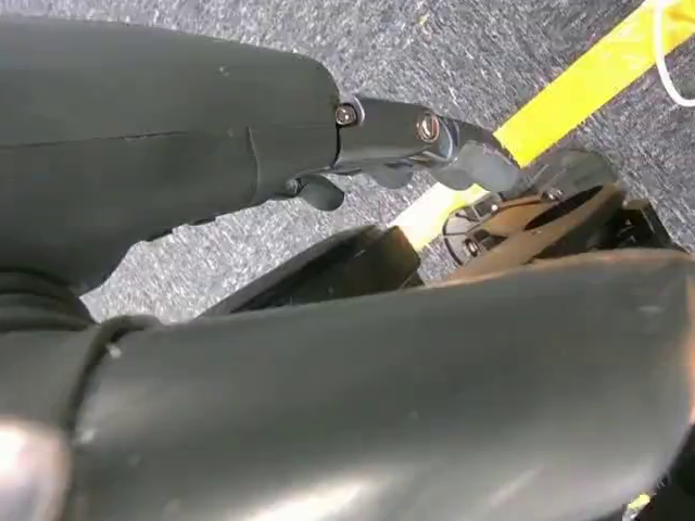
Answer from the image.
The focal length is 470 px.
Please tell me the depth of the point at (366, 23) as seen from the camera. Tell me briefly.
Answer: The estimated depth of the point at (366, 23) from the camera is 0.263 m.
Report the depth value at the point at (694, 132). Tell me briefly.
Answer: The distance from the camera to the point at (694, 132) is 0.200 m.
Is the camera closer to the point at (429, 186) than to the point at (576, 47)?
Answer: No
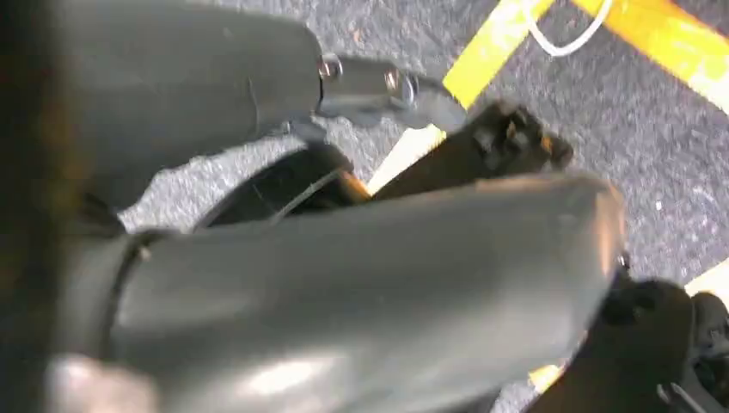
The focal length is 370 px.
Please tell me the depth of the point at (678, 183) as seen from the camera. Tell me briefly.
Answer: The estimated depth of the point at (678, 183) from the camera is 0.212 m.
Report the depth value at the point at (686, 63). Tell me briefly.
Answer: The distance from the camera to the point at (686, 63) is 0.200 m.
Is the camera closer to the point at (643, 29) than to the point at (373, 51)?
Answer: Yes
